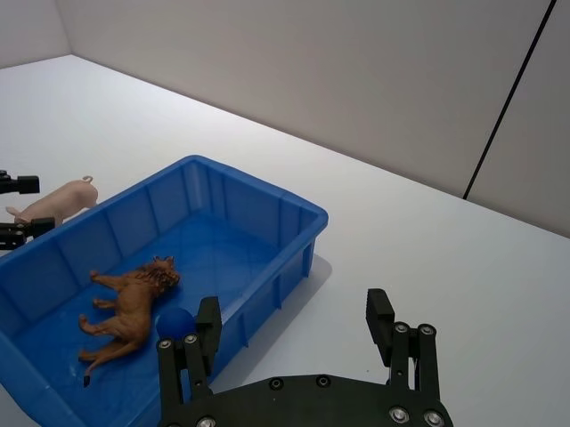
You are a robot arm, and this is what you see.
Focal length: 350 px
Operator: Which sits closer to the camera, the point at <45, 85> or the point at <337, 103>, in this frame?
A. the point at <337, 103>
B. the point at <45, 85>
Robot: A.
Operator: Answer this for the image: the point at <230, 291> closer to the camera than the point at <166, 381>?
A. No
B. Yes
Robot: A.
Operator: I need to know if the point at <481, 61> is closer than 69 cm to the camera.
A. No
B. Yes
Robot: B.
